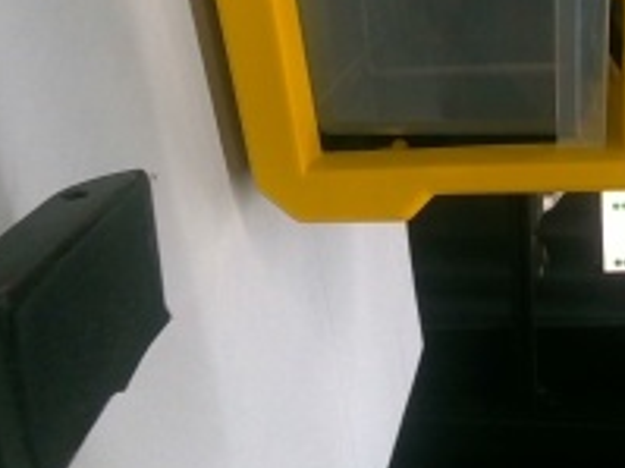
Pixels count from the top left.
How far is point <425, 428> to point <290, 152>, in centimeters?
118.3 centimeters.
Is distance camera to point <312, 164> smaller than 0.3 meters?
Yes.
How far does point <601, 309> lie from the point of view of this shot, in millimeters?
1255 millimeters.
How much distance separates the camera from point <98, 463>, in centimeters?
14.9 centimeters.
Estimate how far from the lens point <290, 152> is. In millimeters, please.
184 millimeters.
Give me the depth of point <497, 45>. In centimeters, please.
16.7 centimeters.
